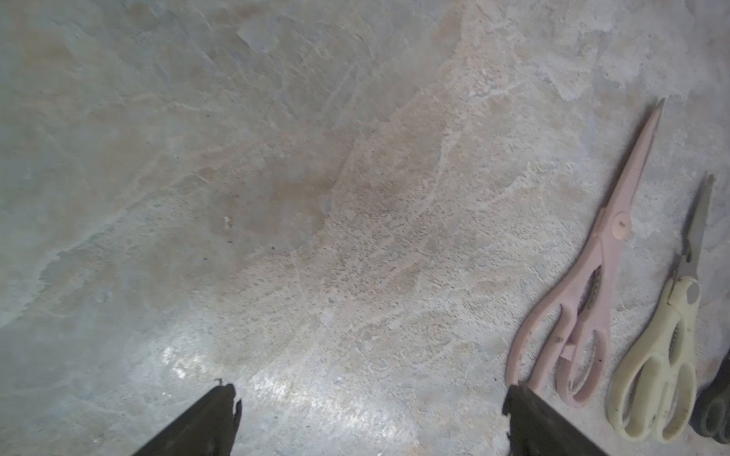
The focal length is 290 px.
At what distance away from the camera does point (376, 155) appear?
148 mm

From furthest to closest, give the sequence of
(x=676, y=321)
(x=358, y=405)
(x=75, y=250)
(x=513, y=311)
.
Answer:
(x=676, y=321)
(x=513, y=311)
(x=358, y=405)
(x=75, y=250)

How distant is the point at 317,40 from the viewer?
0.449 ft

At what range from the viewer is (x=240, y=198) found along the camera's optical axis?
134 mm

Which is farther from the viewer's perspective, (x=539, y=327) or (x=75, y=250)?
(x=539, y=327)

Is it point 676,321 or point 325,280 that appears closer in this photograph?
point 325,280

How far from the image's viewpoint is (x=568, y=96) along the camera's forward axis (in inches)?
6.92

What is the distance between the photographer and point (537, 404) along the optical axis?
78 millimetres

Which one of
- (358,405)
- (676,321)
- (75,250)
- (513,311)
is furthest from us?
(676,321)

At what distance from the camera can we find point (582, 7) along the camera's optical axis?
0.568 ft

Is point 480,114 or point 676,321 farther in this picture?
point 676,321

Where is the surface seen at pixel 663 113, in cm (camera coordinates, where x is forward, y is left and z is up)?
(19.8, -20.9, 7.5)

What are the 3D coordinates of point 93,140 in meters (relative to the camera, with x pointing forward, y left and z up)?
(0.118, 0.107, 0.032)

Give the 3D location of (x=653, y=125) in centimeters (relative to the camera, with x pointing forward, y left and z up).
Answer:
(18.7, -19.0, 6.3)

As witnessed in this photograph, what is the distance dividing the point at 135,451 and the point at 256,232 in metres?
0.103

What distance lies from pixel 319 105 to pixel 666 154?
0.802ft

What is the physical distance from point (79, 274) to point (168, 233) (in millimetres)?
35

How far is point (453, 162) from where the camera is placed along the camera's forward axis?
0.524ft

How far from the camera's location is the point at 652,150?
0.198 m

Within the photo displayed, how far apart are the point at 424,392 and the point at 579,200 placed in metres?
0.150

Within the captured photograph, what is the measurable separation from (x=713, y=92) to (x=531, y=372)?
0.237 m

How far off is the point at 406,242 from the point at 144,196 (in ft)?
0.393

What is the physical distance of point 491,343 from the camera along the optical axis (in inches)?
6.88
